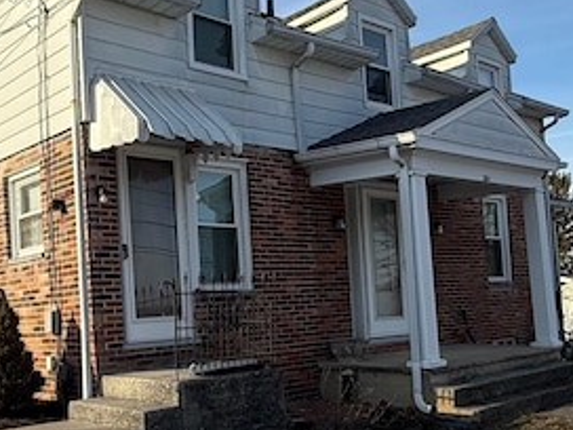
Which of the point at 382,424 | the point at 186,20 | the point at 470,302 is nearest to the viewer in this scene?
the point at 382,424

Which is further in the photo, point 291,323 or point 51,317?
point 291,323

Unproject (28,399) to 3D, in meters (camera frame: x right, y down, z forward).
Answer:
(-2.81, 2.00, 7.47)

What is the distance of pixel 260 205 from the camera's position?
9225mm

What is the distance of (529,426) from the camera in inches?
304

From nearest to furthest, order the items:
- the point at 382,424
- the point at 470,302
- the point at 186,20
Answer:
the point at 382,424 → the point at 186,20 → the point at 470,302

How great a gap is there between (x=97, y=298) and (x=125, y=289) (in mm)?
353

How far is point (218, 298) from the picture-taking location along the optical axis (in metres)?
8.53

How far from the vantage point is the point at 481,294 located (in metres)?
12.8

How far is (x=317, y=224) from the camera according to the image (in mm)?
9911

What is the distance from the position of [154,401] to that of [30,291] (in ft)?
8.43

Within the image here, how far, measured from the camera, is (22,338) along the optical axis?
26.6 ft

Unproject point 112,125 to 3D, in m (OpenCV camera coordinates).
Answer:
(-1.80, -0.91, 7.36)

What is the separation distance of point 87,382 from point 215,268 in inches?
85.5

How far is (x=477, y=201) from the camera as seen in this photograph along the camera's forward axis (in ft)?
43.1

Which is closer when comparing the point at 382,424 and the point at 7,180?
the point at 382,424

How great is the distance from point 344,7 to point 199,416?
7.03 metres

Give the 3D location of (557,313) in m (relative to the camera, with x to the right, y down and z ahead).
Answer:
(4.36, 1.60, 11.59)

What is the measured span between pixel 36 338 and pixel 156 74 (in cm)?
340

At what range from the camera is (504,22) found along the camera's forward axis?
15.0 meters

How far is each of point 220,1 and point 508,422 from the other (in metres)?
6.31

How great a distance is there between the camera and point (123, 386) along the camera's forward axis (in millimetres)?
7127

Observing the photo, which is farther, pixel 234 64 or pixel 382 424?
pixel 234 64
